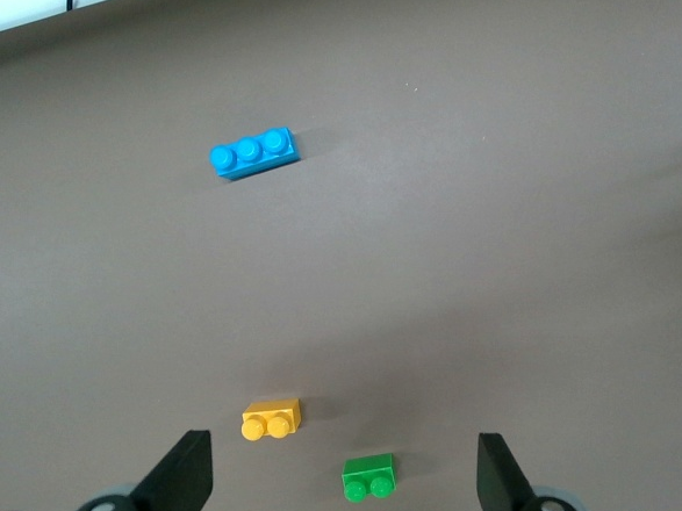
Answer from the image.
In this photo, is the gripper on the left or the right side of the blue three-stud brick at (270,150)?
right
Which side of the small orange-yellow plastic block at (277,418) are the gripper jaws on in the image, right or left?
right
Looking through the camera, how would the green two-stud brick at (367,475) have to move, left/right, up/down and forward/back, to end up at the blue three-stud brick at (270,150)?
left: 4.4 inches, then up: 15.3 inches, then back: 1.1 inches
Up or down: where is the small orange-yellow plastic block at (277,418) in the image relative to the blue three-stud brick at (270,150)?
down
